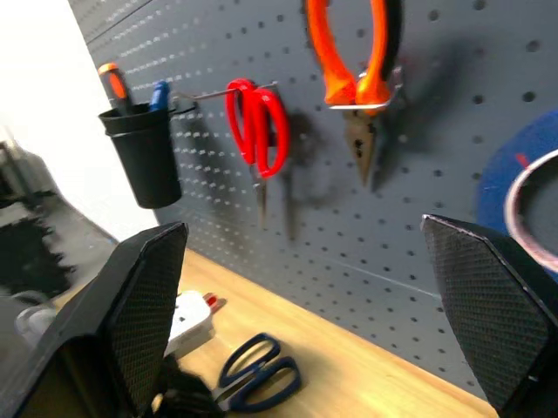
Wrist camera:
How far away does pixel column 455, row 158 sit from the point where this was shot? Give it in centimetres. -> 22 centimetres
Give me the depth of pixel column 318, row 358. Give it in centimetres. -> 38 centimetres
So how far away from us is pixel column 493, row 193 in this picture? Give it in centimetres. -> 21 centimetres
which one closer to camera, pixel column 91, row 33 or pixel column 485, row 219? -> pixel column 485, row 219
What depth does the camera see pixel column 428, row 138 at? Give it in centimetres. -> 22 centimetres
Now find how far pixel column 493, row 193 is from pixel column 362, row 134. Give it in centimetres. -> 9 centimetres
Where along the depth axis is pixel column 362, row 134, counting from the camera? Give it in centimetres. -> 24 centimetres
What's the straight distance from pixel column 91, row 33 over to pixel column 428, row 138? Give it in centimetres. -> 56 centimetres
